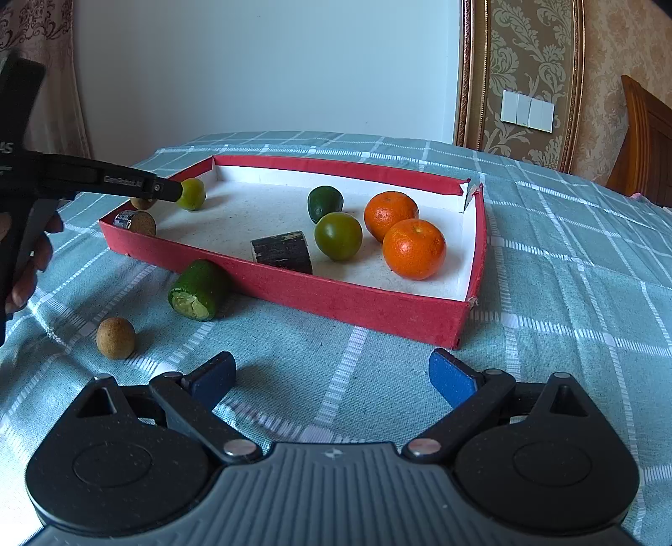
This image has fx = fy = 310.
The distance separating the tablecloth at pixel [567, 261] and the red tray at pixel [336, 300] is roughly 23.1 cm.
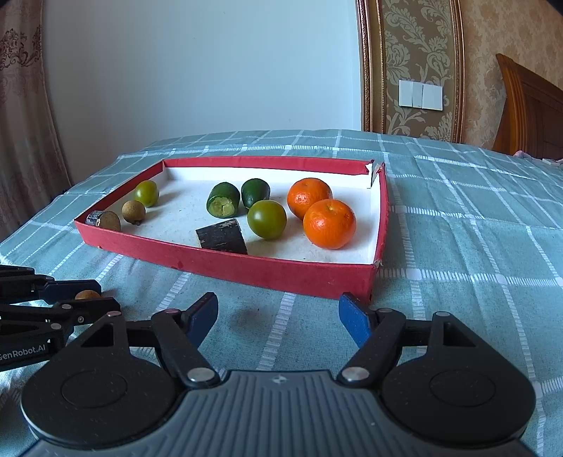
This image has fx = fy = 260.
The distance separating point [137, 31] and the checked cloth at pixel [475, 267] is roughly 112.3 cm.
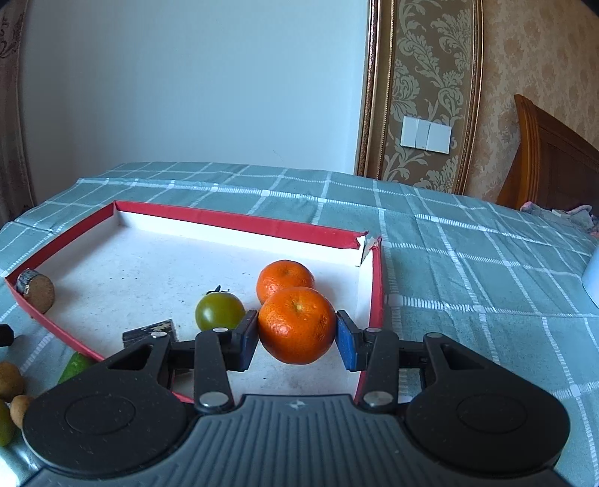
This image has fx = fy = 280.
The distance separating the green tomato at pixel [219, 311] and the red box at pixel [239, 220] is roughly 13.2 cm.
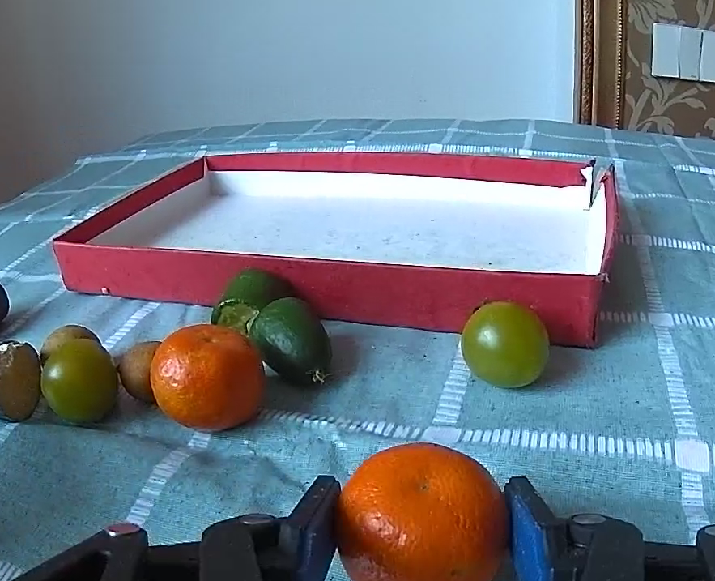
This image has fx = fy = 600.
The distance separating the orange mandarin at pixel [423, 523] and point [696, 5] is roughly 101.0 cm.
